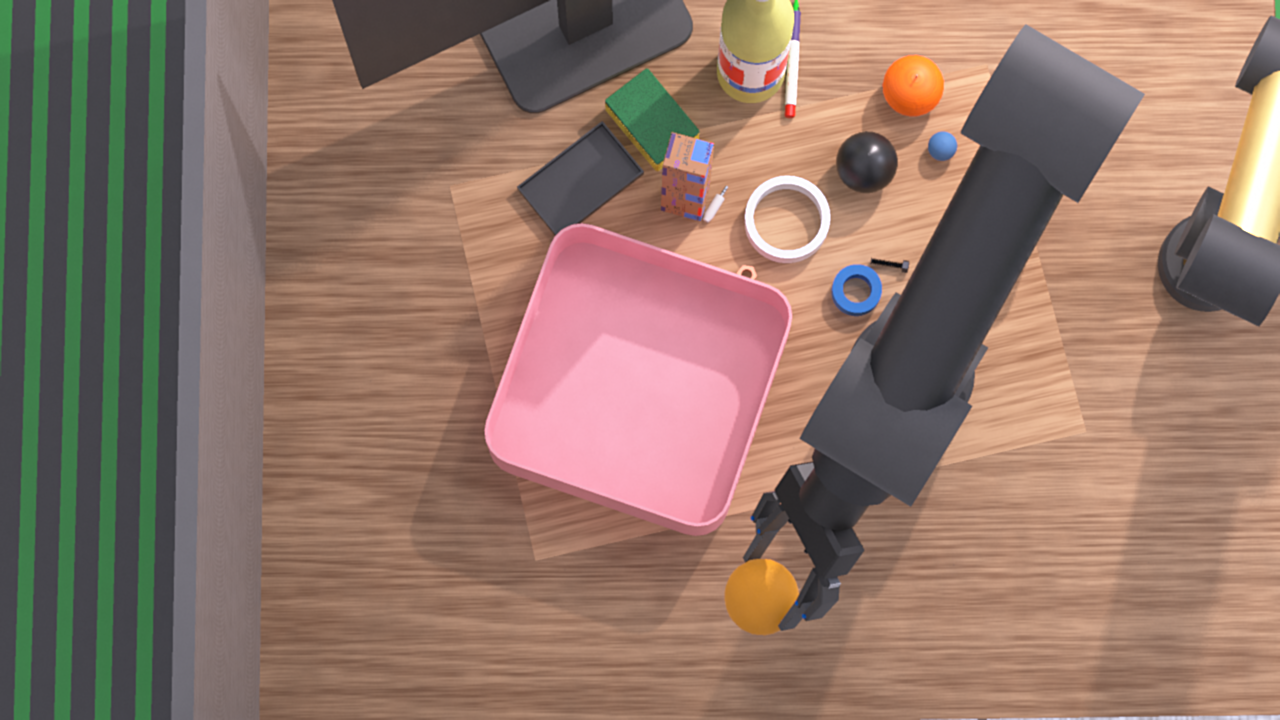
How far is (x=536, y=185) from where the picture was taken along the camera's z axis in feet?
10.151

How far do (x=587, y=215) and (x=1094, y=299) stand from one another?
564 millimetres

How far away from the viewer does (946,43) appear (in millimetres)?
3130

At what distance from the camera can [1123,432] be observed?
3045 mm

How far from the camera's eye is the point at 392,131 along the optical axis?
3.109 metres

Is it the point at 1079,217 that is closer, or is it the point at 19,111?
the point at 1079,217

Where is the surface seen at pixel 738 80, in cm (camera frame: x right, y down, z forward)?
(10.7, -30.4, 304.5)

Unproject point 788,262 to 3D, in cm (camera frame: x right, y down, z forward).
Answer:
(16.3, -10.7, 307.8)

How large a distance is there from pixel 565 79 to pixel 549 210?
14.9 centimetres

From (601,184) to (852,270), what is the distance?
29.3cm

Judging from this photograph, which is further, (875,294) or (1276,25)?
(875,294)

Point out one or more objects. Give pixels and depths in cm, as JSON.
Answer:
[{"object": "plug", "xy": [714, 205], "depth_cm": 308.2}]

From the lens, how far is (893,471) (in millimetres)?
2409

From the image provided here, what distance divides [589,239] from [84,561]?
1.074 m

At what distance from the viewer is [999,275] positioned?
2.345 meters

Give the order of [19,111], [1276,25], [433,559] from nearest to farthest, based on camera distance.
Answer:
[1276,25]
[433,559]
[19,111]

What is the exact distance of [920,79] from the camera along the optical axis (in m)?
3.057

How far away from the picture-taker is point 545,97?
3107mm
